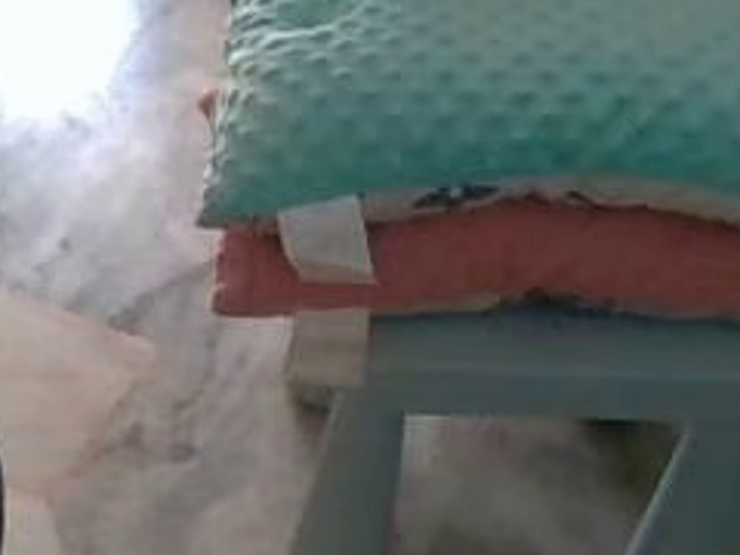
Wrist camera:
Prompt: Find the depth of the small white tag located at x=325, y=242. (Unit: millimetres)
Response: 733mm.

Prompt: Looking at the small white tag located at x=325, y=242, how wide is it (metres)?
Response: 0.047m.

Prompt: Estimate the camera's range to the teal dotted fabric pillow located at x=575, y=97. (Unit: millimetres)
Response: 718mm.

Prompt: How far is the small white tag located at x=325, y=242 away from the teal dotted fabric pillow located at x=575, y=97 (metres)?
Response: 0.166m.

